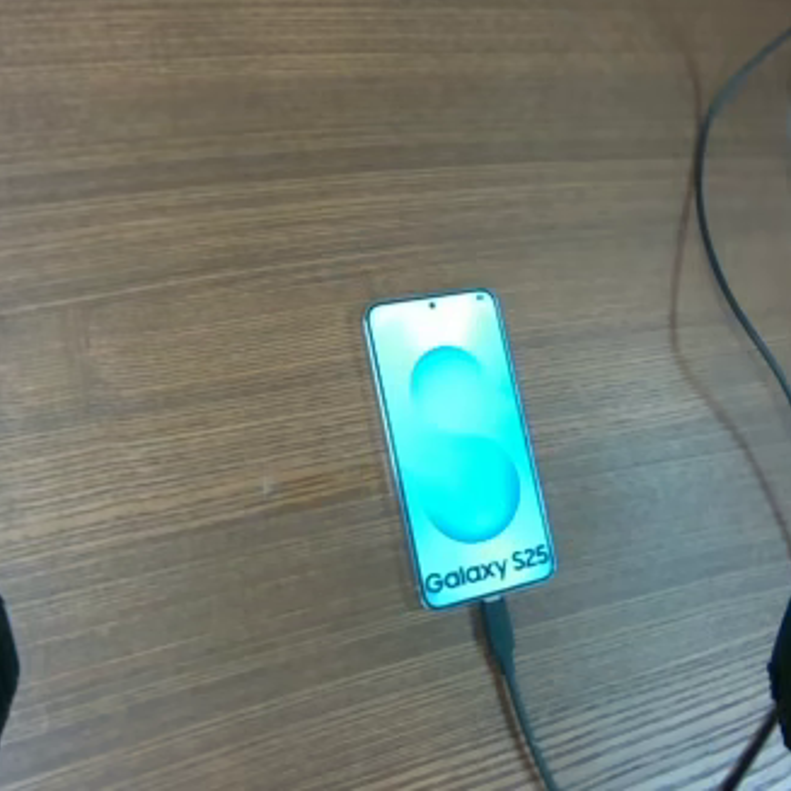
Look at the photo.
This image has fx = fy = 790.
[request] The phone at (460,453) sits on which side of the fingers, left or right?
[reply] Right.
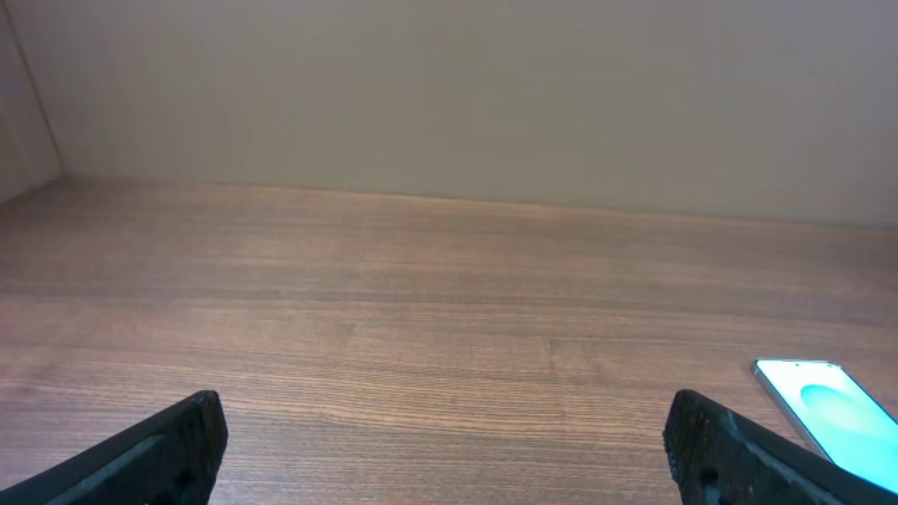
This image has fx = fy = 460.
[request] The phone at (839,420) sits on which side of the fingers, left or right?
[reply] Right.
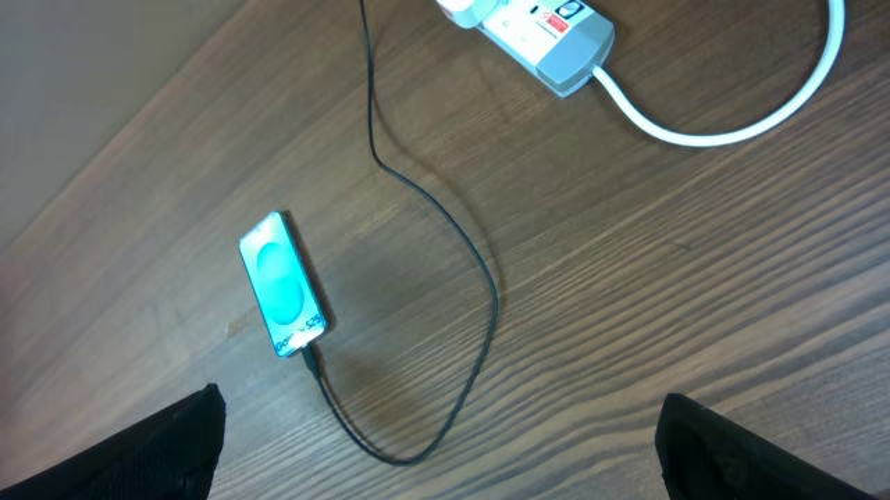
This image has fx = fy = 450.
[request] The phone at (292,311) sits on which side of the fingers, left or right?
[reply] Left.
